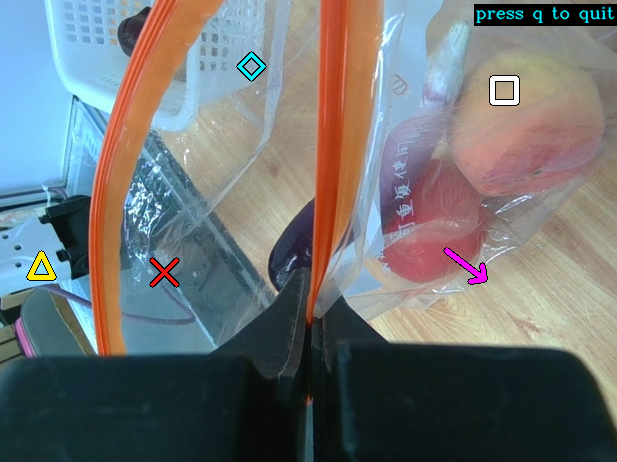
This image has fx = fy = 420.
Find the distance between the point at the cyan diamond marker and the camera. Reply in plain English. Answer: From where the picture was taken, the point at the cyan diamond marker is about 37.7cm away.
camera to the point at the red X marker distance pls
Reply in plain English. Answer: The range from the camera to the point at the red X marker is 60.6cm.
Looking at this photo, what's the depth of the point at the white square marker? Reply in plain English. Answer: From the viewpoint of this photo, the point at the white square marker is 22.3cm away.
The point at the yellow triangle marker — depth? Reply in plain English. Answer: The point at the yellow triangle marker sits 42.7cm from the camera.
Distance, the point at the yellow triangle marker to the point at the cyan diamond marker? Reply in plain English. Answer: The actual distance between the point at the yellow triangle marker and the point at the cyan diamond marker is close to 29.6cm.
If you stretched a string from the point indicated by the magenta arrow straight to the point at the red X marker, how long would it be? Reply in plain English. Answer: The point at the red X marker lies at a distance from the point indicated by the magenta arrow of about 45.6cm.
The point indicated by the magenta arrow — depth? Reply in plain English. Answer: In camera coordinates, the point indicated by the magenta arrow has a depth of 30.3cm.
